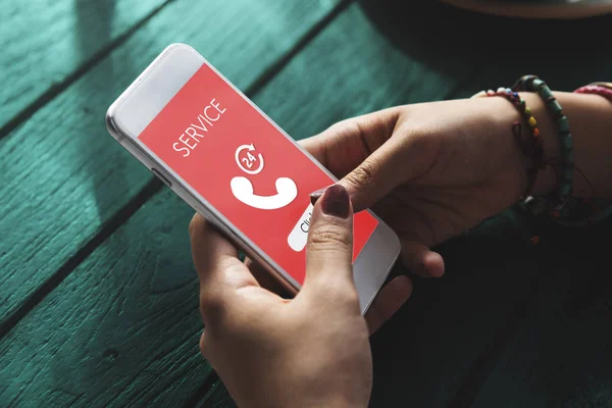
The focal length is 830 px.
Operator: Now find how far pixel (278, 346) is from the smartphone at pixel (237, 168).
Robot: 0.085 meters.
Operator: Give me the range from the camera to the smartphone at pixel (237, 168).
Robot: 0.344 meters.
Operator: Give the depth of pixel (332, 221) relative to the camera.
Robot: 0.311 meters.
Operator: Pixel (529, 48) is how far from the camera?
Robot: 0.438 meters.
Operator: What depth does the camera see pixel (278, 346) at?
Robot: 0.293 meters.
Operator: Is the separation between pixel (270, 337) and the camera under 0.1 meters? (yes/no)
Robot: No.
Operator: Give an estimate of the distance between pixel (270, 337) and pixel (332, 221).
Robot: 0.049 meters.
